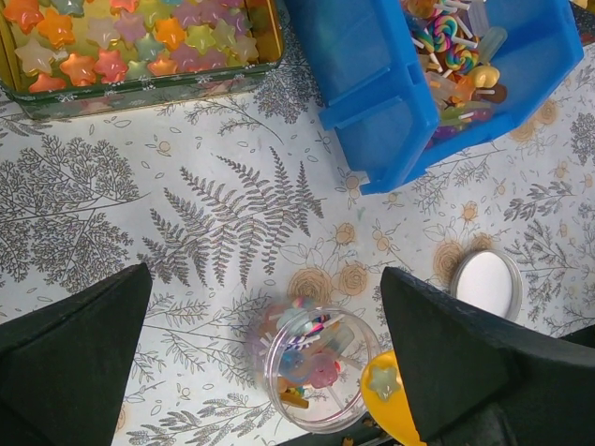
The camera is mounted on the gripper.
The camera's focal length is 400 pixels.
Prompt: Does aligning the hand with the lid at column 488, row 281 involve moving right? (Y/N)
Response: Y.

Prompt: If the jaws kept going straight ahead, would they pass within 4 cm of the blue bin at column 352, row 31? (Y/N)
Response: N.

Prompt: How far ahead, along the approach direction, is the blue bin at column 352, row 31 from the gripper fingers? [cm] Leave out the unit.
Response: 18.0

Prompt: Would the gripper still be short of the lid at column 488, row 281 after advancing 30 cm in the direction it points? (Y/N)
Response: N.

